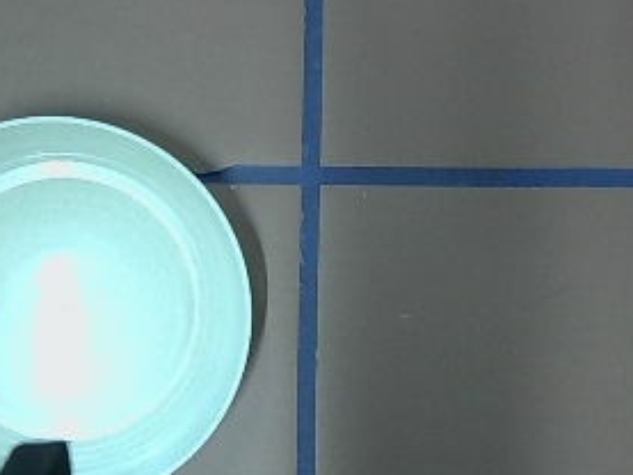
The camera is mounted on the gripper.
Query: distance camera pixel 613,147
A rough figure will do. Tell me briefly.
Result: Looking through the camera, pixel 613,147 is about 55 centimetres away.
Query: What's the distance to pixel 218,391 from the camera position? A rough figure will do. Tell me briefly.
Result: The distance from the camera to pixel 218,391 is 54 centimetres.
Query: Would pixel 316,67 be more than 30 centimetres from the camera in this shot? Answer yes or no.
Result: yes
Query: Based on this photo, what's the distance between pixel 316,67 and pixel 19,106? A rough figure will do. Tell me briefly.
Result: A string stretched from pixel 316,67 to pixel 19,106 would measure 15 centimetres.
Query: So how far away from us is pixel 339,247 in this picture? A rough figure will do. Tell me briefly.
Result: The distance from the camera to pixel 339,247 is 55 centimetres.
